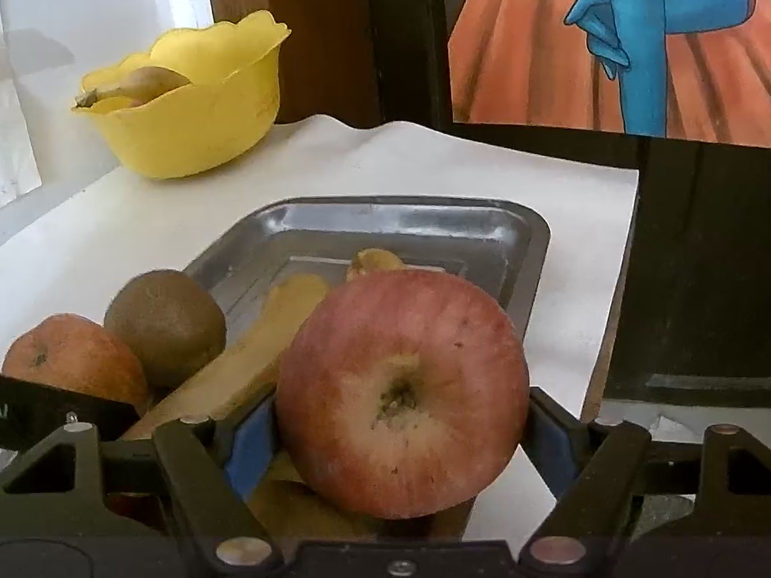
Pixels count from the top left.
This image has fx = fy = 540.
> Width across the round red apple, please. Round it. Tell me briefly.
About 6 cm across.
> Given the orange skirt and the yellow bowl, return the one closer to the camera. Tell me briefly.
The yellow bowl is closest.
> the depth at the round red apple? Round it. Tell me briefly.
The depth is 11 cm.
